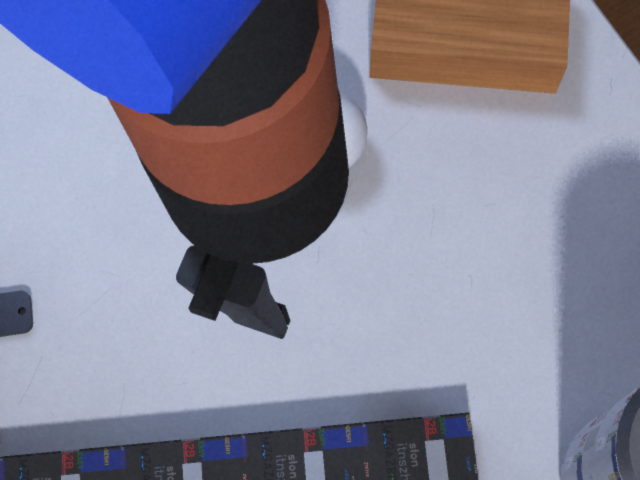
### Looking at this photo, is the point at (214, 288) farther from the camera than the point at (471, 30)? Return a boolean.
False

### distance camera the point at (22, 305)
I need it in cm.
About 56.9 cm.

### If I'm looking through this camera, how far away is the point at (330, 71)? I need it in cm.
About 28.9 cm.

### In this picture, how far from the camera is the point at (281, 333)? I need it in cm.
About 43.8 cm.

